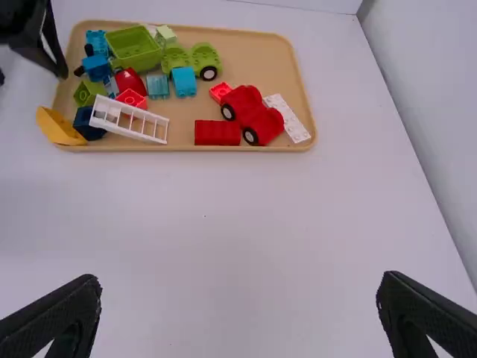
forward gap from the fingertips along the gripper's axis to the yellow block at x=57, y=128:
10.7 inches.
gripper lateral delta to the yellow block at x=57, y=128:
Left 8.8 inches.
